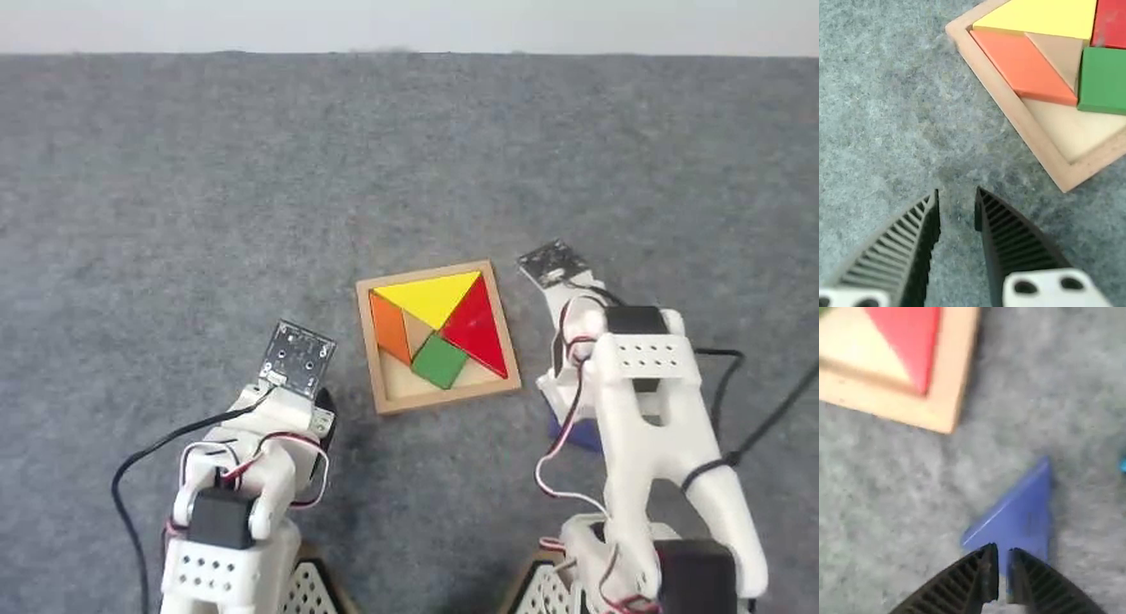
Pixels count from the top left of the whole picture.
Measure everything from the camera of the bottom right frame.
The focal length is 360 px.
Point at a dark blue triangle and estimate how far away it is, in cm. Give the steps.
Location: (1014, 517)
Opposite edges: (1001, 499), (1048, 547)
Size in the image = √((1048 - 1001)² + (547 - 499)²) = 67 px
Real size ≈ 2.8 cm
Depth = focal length × real size / size in the image = 360 × 2.8 / 67 = 15.0 cm
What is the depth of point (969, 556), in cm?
11.4
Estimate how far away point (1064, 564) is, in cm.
15.5
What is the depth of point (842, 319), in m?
0.112
